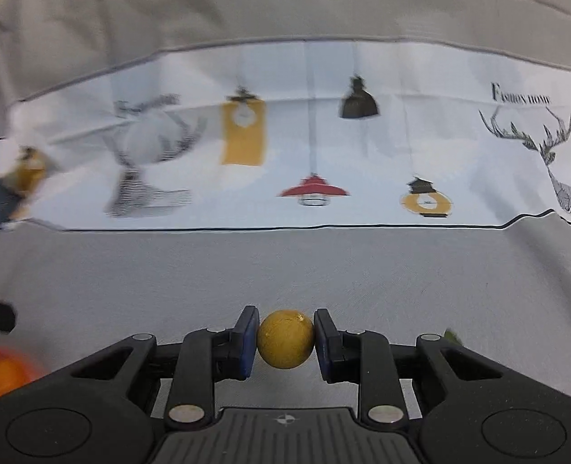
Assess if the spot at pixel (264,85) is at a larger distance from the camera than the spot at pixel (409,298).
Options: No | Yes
Yes
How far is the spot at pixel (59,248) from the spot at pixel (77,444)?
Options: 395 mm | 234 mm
395 mm
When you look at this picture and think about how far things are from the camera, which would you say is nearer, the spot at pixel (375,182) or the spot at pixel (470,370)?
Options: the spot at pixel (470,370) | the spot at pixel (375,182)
the spot at pixel (470,370)
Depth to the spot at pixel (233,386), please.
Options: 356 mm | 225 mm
225 mm
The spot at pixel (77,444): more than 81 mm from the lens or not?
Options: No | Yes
No
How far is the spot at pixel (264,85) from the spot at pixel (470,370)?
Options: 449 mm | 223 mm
449 mm
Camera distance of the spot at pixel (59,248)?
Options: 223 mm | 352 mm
352 mm
